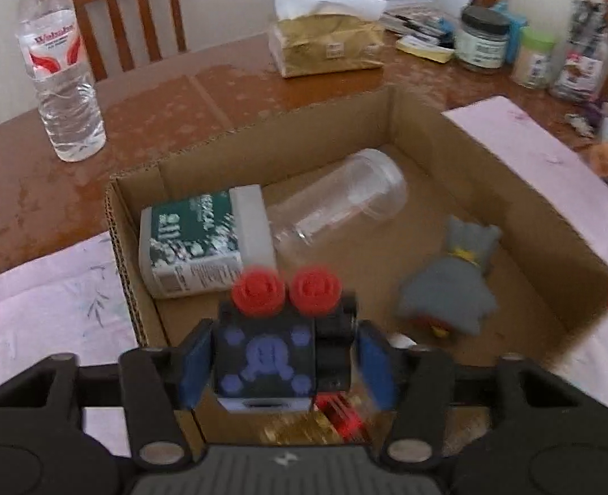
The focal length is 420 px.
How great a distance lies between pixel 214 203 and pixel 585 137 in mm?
440

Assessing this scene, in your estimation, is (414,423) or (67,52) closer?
(414,423)

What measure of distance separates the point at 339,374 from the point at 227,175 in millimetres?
213

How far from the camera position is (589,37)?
38.6 centimetres

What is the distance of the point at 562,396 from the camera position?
0.074m

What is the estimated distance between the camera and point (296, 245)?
0.276 meters

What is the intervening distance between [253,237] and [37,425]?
0.192 meters

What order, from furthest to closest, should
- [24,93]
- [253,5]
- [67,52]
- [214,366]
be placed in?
[253,5] → [24,93] → [67,52] → [214,366]

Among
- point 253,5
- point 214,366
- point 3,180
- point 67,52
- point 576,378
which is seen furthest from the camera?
point 253,5

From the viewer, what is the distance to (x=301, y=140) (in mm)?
323

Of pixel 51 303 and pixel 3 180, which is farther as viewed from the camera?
pixel 3 180

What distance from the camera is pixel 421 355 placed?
9.9 cm

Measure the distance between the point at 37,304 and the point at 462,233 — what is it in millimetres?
304

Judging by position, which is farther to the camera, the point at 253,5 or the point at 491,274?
the point at 253,5

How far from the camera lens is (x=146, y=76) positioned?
49.5cm

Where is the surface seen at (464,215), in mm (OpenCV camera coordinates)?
(126, -24, 313)

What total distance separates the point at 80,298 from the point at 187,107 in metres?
0.255

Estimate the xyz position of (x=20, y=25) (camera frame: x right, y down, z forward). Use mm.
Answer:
(-248, -193, 270)

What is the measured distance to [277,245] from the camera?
26.6 centimetres

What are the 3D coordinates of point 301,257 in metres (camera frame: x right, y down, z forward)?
(-0.002, 0.007, 0.289)

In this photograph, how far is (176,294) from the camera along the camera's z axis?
0.256 metres

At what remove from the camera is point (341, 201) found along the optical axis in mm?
271

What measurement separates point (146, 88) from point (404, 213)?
358 millimetres
